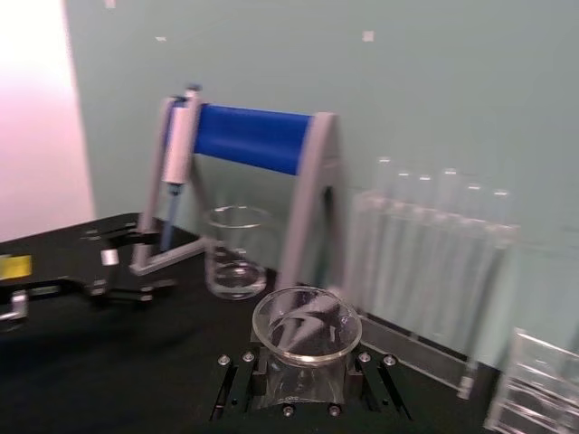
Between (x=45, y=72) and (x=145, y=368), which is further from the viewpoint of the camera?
(x=45, y=72)

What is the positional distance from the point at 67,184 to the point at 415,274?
89.9 cm

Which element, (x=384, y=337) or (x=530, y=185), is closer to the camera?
(x=530, y=185)

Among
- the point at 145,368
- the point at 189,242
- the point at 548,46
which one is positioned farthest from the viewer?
the point at 189,242

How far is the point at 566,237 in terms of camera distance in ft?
1.110

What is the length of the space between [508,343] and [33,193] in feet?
3.345

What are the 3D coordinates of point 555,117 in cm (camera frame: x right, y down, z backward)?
(24.4, -9.1, -32.0)

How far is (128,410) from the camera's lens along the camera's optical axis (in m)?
0.334

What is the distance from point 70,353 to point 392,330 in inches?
15.07

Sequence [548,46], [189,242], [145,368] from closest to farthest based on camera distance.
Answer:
[548,46] < [145,368] < [189,242]

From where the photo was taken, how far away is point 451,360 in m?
0.412

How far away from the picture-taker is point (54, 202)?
918 mm

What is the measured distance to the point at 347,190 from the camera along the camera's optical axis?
478 millimetres

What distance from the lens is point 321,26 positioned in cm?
44.3

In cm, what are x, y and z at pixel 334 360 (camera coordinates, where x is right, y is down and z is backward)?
(1.8, 5.5, -13.7)

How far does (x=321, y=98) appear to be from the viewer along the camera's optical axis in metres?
0.468

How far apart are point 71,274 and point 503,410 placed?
16.85 inches

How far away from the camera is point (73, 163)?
92.6 centimetres

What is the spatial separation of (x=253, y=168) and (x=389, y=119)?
0.243 metres

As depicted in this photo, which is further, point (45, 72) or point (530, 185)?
point (45, 72)

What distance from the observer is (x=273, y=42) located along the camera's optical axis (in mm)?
494

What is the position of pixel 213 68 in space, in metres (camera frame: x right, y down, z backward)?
(-0.119, -0.243, -0.578)

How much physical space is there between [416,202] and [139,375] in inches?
13.52
